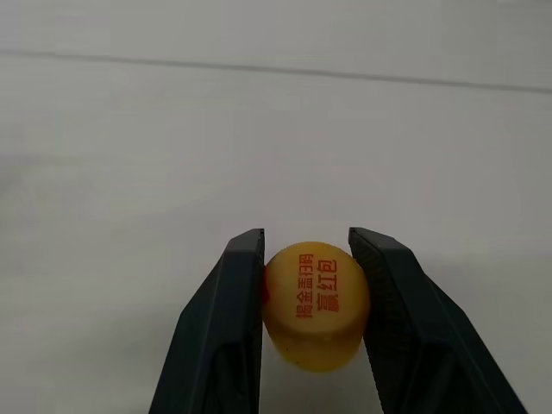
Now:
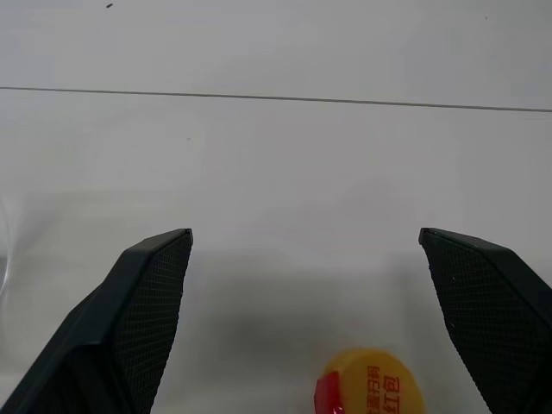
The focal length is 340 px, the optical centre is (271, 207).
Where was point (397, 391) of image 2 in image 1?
moved
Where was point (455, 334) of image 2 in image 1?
on the gripper
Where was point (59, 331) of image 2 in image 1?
on the gripper
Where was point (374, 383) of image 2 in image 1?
moved
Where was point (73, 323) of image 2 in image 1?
on the gripper
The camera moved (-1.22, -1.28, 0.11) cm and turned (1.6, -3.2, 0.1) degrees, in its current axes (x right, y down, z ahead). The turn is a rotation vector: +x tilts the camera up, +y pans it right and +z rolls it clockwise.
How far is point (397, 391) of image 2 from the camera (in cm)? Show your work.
Same point in image 1: it moved, so can't triangulate
Depth by eye ~ 9.8 cm
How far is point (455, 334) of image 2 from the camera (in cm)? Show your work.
Same point in image 1: it moves with the camera, so can't triangulate
Depth by eye ~ 8.3 cm
